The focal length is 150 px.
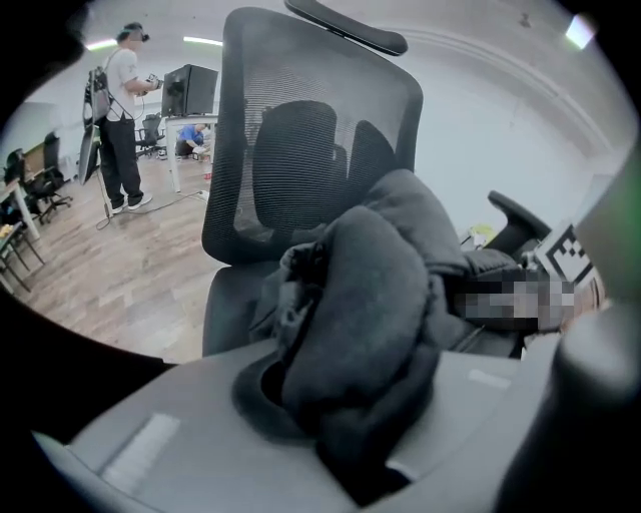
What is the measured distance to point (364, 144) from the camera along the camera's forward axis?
0.266 m

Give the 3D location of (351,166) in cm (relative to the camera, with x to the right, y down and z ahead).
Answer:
(5.6, -17.4, 27.2)

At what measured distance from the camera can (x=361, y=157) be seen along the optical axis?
27.4cm

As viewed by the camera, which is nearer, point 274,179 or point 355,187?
point 274,179

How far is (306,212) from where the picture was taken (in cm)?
27.7

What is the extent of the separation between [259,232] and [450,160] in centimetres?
264.4

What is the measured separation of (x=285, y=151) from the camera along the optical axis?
0.212 metres

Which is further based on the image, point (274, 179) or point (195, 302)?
point (195, 302)

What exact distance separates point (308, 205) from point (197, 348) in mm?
649

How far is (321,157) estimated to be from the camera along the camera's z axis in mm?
241

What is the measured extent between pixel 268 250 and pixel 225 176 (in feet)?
0.494

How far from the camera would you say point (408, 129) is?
0.982 feet

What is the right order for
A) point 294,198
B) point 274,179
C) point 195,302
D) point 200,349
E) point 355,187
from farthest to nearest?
point 195,302, point 200,349, point 355,187, point 294,198, point 274,179

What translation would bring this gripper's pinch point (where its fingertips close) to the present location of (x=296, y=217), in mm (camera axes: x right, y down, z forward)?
(-56, -122, 162)

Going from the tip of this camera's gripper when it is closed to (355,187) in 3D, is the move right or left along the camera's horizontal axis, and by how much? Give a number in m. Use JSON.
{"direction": "right", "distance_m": 0.058}

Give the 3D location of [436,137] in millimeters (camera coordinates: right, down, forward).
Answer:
(1614, -1673, 1525)

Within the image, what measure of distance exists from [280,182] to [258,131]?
0.289 feet

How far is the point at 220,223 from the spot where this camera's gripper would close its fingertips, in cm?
22.2

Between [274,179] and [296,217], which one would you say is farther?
[296,217]

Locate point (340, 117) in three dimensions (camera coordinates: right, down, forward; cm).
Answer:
(3.2, -25.7, 22.5)

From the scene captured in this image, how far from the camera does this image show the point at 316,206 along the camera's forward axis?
28.0cm

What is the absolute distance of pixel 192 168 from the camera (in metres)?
1.713

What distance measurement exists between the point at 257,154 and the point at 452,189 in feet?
8.529

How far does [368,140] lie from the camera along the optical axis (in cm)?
26.6

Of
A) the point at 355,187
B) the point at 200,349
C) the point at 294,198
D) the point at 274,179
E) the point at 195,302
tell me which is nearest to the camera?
the point at 274,179

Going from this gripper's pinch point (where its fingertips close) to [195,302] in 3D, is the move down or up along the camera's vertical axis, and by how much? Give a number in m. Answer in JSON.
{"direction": "down", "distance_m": 0.161}

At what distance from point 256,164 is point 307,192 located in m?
0.098
